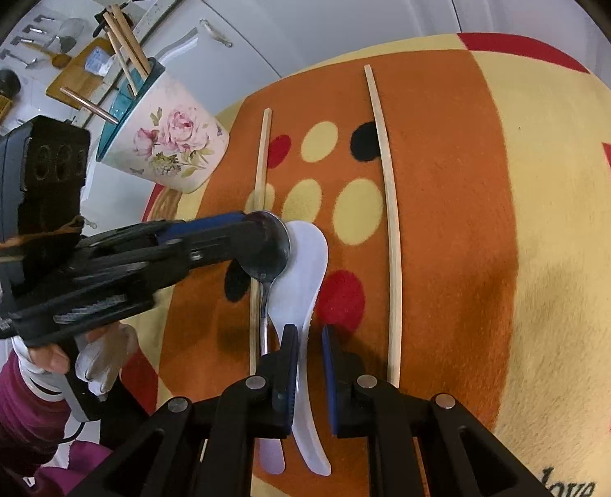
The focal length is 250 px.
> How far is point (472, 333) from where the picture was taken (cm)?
The depth is 8.6 centimeters.
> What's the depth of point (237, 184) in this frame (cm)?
Approximately 21.0 centimeters.
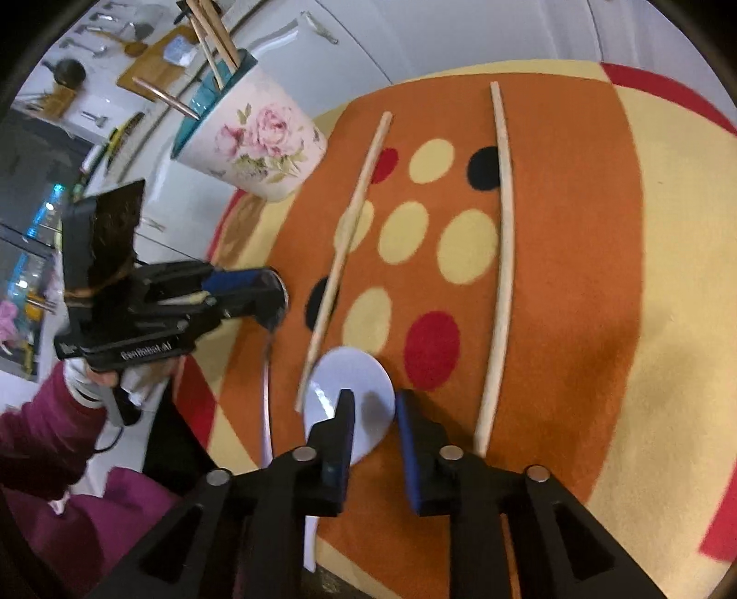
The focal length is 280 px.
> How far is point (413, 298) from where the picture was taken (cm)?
The depth is 13.6 centimeters.
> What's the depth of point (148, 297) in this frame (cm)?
Approximately 16.4 centimeters.
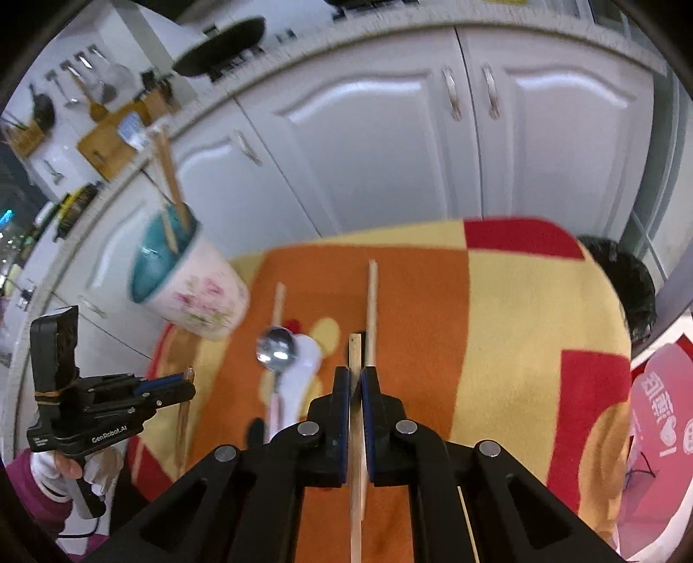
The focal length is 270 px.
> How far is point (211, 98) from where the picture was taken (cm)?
The depth is 36.6 centimeters.
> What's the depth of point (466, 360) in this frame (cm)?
Approximately 19.1 centimeters.
